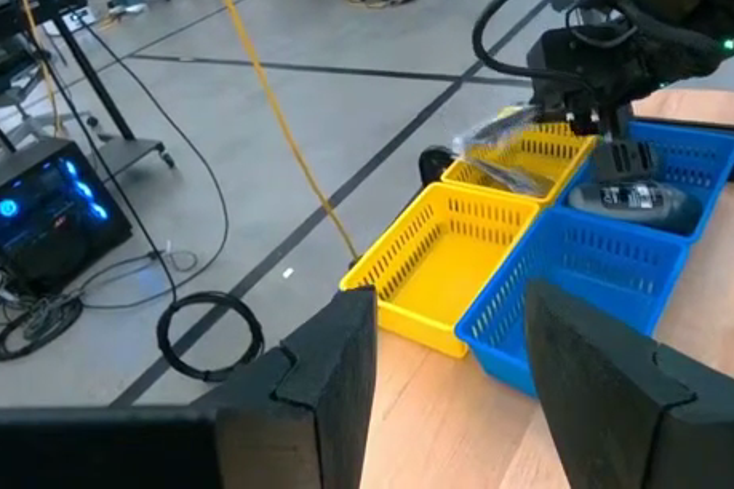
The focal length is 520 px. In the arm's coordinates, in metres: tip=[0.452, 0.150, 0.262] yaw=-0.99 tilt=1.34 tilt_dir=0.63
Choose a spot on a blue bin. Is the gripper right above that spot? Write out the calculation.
Blue bin: pixel (586, 274)
Where the gripper would land: below the image
Error right in the image ≈ 0.101 m
Error up in the image ≈ 0.253 m
Image right, in the arm's axes = (cos(yaw), sin(yaw)) = (cos(-0.99), sin(-0.99)) = (0.549, -0.836)
Image up, in the arm's axes = (-sin(yaw), cos(yaw)) = (0.836, 0.549)
Move = error right × image right + error up × image up = 0.101 × (0.549, -0.836) + 0.253 × (0.836, 0.549) = (0.267, 0.054) m
Target = tip + move = (0.452, 0.150) + (0.267, 0.054) = (0.719, 0.204) m
Length of the move = √(0.267² + 0.054²) = 0.272 m
Lined up (within 0.02 m)? 0.272 ≥ 0.02, so no
